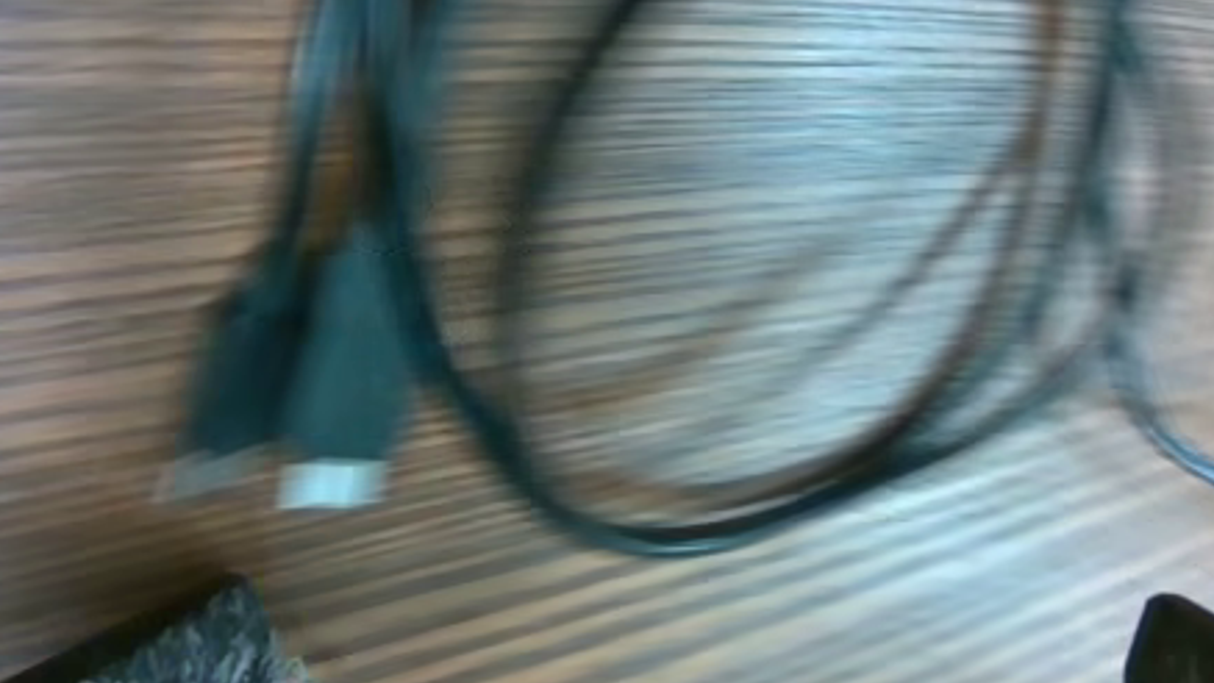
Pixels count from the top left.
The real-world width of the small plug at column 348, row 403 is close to 1.2 cm.
